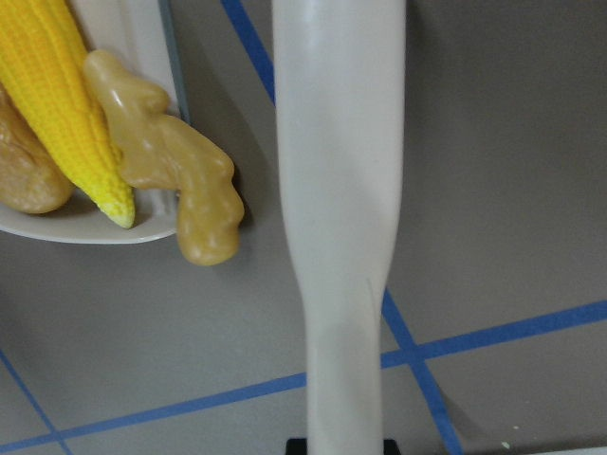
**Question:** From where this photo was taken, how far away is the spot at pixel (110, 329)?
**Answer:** 351 mm.

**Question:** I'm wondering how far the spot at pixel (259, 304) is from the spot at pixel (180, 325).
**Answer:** 73 mm.

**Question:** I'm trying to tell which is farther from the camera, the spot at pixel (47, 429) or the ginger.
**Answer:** The spot at pixel (47, 429).

